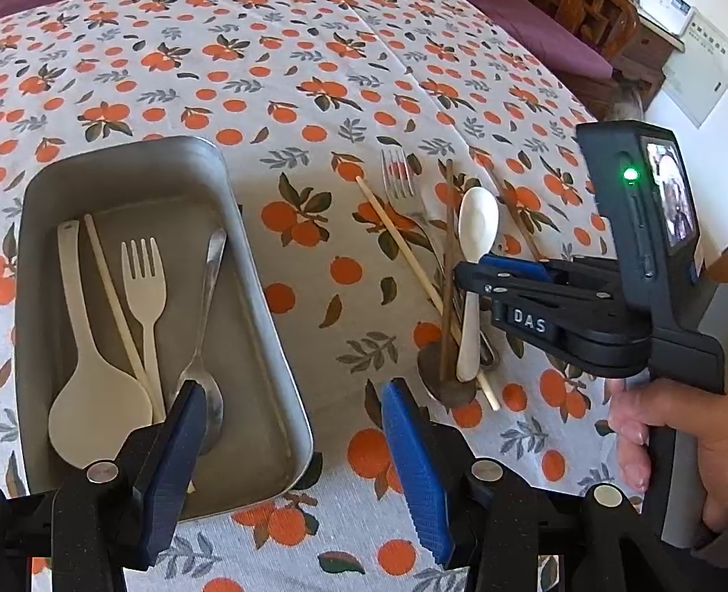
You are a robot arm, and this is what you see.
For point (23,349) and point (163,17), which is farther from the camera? point (163,17)
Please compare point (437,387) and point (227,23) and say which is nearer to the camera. point (437,387)
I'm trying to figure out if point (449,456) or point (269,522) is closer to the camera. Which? point (449,456)
